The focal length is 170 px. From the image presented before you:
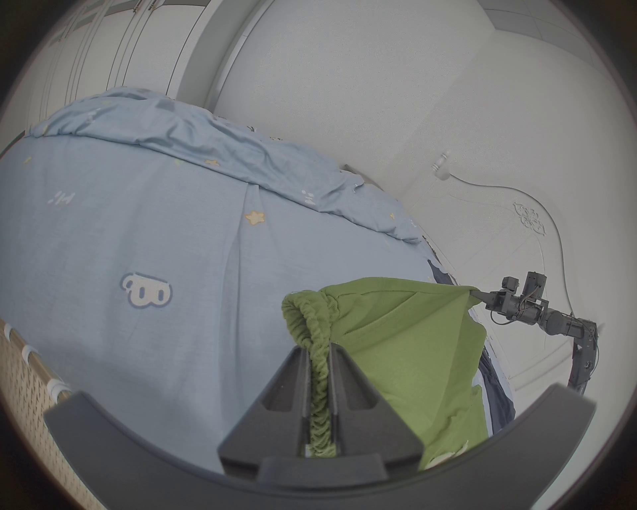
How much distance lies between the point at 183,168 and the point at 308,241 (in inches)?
11.08

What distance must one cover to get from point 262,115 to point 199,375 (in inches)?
56.80

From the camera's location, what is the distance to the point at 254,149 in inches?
13.90

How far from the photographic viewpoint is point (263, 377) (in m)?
0.130

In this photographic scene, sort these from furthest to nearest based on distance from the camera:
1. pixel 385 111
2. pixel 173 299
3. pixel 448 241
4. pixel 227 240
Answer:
pixel 385 111
pixel 448 241
pixel 227 240
pixel 173 299

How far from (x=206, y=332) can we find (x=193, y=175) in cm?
28.3

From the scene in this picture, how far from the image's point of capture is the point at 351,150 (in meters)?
1.327

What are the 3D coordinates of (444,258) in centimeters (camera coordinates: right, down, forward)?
(76.6, 1.9, 90.0)

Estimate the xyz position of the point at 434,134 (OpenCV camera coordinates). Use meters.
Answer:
(0.950, -0.988, 1.058)

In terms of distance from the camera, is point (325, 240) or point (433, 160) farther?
point (433, 160)

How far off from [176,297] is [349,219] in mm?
446

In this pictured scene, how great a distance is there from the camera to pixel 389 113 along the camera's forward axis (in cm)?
112.3

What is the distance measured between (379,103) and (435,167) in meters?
0.684

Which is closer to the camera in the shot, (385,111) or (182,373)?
(182,373)

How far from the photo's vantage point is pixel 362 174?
1.492 metres

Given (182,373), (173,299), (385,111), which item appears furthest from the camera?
(385,111)

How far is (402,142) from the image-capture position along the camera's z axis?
1330 mm

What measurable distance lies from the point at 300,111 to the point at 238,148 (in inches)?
42.04

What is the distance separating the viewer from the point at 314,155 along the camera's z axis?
551 millimetres

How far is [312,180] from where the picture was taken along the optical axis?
42.7 cm

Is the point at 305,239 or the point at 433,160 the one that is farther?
the point at 433,160

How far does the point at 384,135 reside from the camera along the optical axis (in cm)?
127.3

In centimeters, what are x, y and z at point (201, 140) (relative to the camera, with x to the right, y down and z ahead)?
(-25.6, -25.0, 28.9)
